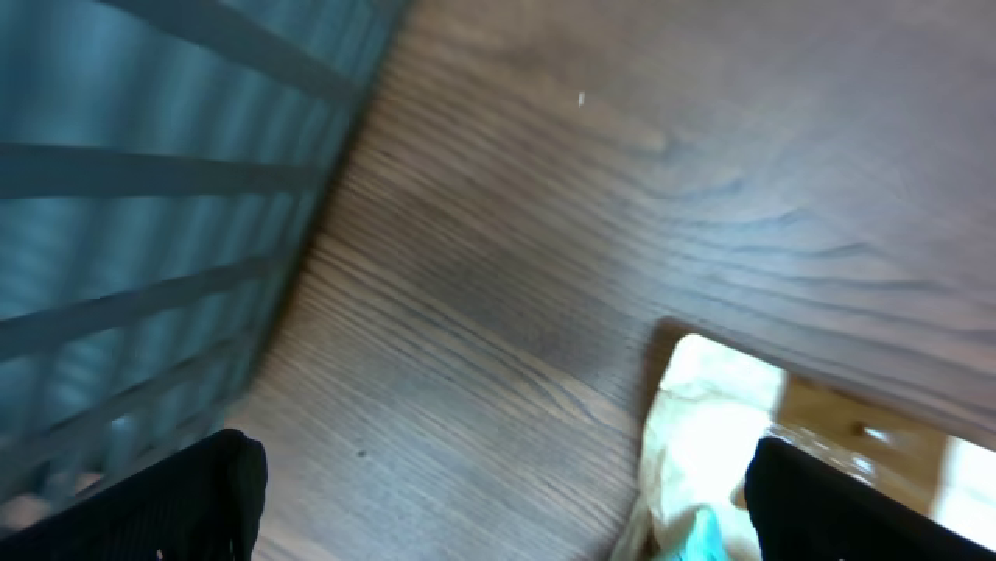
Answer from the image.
How far are you from the grey plastic lattice basket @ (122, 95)? Measure from the fingertips.
(A) 20.9 centimeters
(B) 13.8 centimeters
(B)
